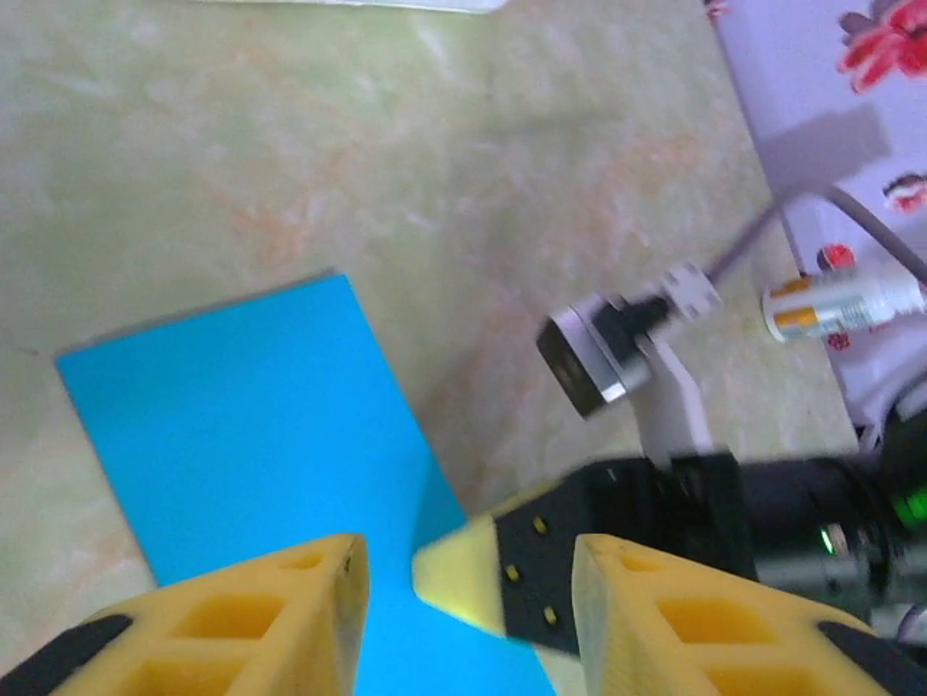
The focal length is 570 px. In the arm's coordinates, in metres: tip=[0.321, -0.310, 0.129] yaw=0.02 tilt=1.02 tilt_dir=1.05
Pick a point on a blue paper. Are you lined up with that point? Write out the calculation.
Blue paper: at (252, 428)
Where the gripper would land if lowered vertically: (236, 523)
Offset right in the image ≈ 0.002 m
Offset up in the image ≈ 0.030 m
Image right, in the arm's axes = (cos(yaw), sin(yaw)) = (cos(0.02), sin(0.02)) = (1.000, 0.020)
Image up, in the arm's axes = (-sin(yaw), cos(yaw)) = (-0.020, 1.000)
Move = offset right × image right + offset up × image up = 0.002 × (1.000, 0.020) + 0.030 × (-0.020, 1.000) = (0.001, 0.030) m
Goal = tip + move = (0.321, -0.310) + (0.001, 0.030) = (0.322, -0.280) m
Length of the move = √(0.001² + 0.030²) = 0.030 m
Lined up (within 0.02 m)? 0.030 ≥ 0.02, so no
